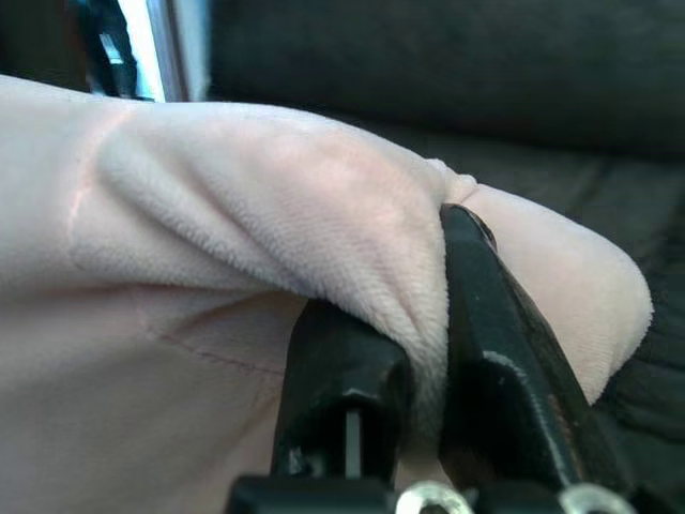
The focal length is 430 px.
Can you tell how far point column 390, row 53 is from the camera, in cm?
54.5cm
Can you tell how far point column 122, row 435 is from the camera, in cm?
9.4cm
Can you tell how far point column 187, row 164 is from the camera, in cm?
6.9cm
Can you tell how far point column 391, row 35 is from the camera, in cm?
53.9cm
Can you tell how far point column 23, row 246 is from the camera, in cm?
7.5cm
Can you tell how far point column 123, row 123 is from the camera, in cm?
8.5cm
